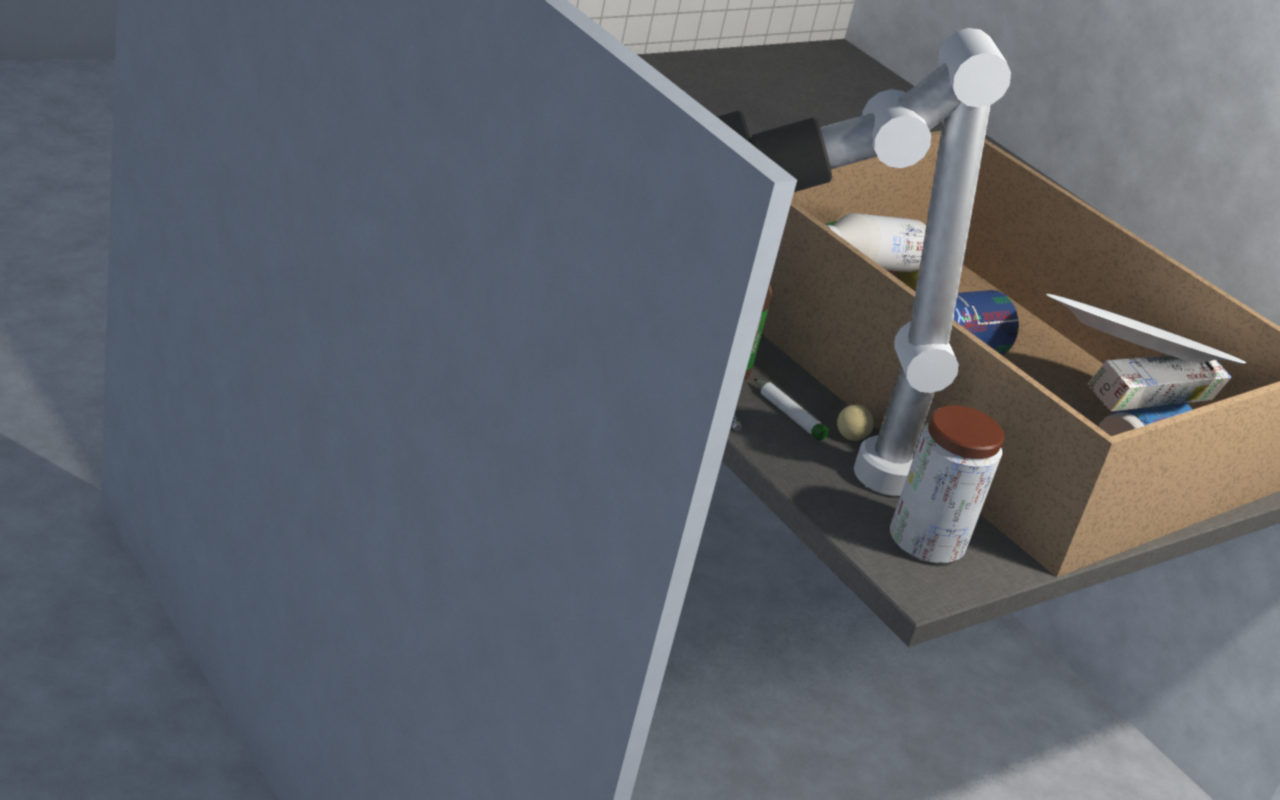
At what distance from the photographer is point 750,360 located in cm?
200.0

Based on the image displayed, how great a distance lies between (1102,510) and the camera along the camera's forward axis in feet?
5.877

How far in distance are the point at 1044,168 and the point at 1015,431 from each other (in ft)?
3.159

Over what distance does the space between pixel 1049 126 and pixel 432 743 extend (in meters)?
1.387

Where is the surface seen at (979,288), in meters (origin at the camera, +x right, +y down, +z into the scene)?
(0.444, -0.146, 2.312)

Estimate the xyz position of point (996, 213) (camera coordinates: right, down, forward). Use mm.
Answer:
(463, -242, 2296)

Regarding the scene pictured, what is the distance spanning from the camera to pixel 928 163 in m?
2.301

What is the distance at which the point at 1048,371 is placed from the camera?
2.163 meters

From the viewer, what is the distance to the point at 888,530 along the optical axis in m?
1.825

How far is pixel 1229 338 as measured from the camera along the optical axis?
2.052m

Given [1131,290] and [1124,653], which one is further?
[1124,653]

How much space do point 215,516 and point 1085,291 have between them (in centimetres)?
114.2

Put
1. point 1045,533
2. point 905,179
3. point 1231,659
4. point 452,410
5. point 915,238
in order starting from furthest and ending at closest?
point 1231,659
point 905,179
point 915,238
point 1045,533
point 452,410

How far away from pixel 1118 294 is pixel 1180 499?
36.3 centimetres

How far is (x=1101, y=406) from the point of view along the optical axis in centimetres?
211.7

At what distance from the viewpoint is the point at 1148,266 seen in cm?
212.3

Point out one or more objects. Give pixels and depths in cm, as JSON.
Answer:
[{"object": "plate", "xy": [1141, 336], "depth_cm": 188.8}, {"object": "jar", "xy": [947, 484], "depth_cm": 173.4}]
